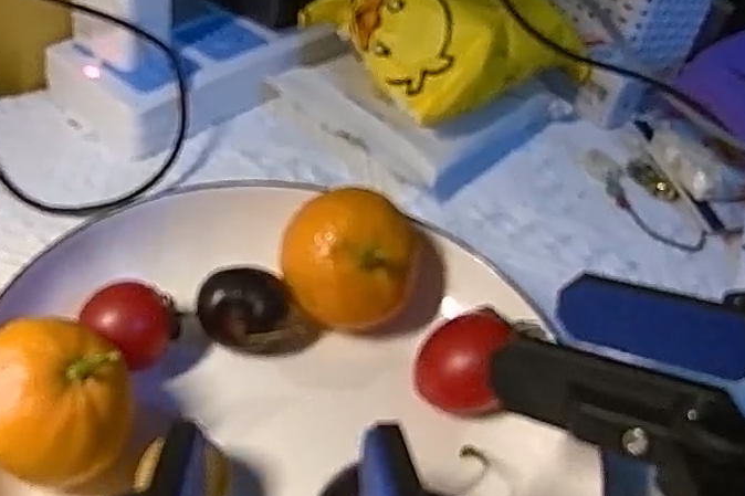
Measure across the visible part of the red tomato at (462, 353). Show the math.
Physical size ≈ 3.0 cm
Endpoints: (450, 412), (471, 312)
Size in the image = √((471 - 450)² + (412 - 312)²) = 102 px
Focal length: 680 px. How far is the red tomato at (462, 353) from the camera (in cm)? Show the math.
Depth = focal length × physical size / size in the image = 680 × 3.0 / 102 = 20.0 cm
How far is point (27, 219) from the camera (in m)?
0.249
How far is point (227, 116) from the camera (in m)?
0.301
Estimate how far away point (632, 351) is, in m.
0.156
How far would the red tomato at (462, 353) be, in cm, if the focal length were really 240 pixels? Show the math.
Depth = focal length × physical size / size in the image = 240 × 3.0 / 102 = 7.1 cm
